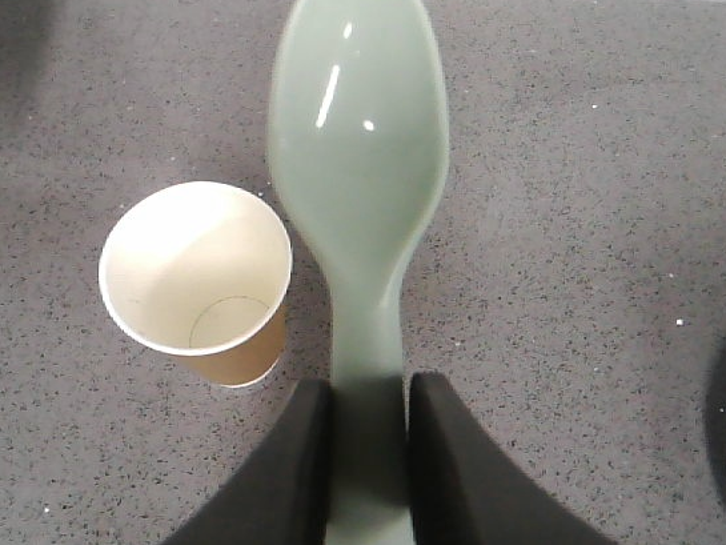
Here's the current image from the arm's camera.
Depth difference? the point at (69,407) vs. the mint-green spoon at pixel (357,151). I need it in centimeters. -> 24.9 centimetres
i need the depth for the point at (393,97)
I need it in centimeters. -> 16.5 centimetres
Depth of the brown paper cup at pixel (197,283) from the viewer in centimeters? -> 39.7 centimetres
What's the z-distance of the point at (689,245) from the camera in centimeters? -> 45.9 centimetres
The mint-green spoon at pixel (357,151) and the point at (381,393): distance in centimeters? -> 6.5 centimetres
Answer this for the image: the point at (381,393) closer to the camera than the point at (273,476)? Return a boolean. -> False
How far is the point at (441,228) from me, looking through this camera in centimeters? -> 46.1 centimetres
